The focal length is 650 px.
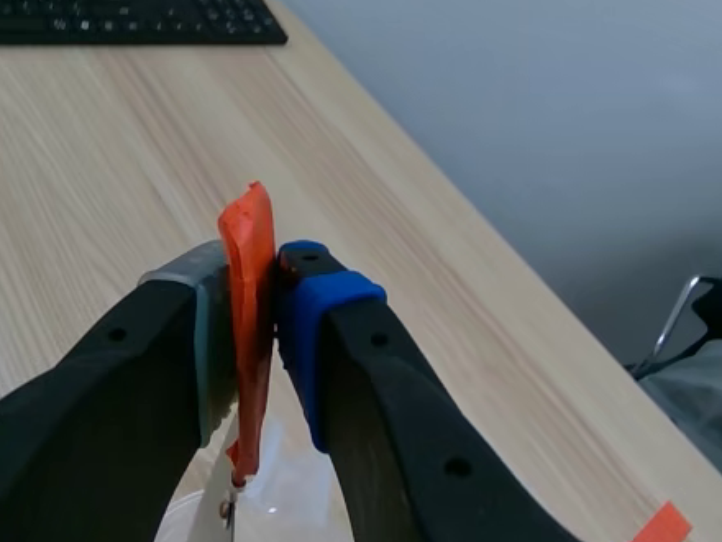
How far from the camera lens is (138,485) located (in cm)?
8.7

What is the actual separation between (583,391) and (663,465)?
0.068 metres

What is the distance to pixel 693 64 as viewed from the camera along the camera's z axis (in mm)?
727

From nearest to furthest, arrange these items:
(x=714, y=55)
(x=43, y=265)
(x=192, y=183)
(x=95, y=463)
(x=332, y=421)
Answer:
(x=95, y=463)
(x=332, y=421)
(x=43, y=265)
(x=192, y=183)
(x=714, y=55)

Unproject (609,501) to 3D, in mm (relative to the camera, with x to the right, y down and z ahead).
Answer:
(151, 140, 401)

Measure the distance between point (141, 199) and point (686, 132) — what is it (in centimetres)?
67.0

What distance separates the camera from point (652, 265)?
3.078 feet

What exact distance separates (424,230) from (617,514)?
23.1 cm

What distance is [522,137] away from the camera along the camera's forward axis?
80.4cm

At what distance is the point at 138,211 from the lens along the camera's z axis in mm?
393

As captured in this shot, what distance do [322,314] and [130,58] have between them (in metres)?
0.456

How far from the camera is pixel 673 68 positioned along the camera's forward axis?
73.1 cm

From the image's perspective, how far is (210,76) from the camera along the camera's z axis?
1.685 ft

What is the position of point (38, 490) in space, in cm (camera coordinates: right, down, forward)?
(-3.2, 2.2, 6.3)

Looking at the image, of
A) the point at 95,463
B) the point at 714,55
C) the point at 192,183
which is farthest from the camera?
the point at 714,55

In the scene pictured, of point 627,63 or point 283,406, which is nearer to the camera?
point 283,406

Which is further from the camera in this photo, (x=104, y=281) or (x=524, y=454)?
(x=524, y=454)

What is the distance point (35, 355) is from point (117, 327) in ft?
0.841

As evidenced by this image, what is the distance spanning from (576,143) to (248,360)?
0.768m

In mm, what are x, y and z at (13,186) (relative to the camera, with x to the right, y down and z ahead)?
(-204, -50, 365)

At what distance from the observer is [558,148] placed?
0.811 metres

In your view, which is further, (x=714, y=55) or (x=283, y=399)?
(x=714, y=55)

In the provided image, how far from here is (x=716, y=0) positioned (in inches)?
26.67
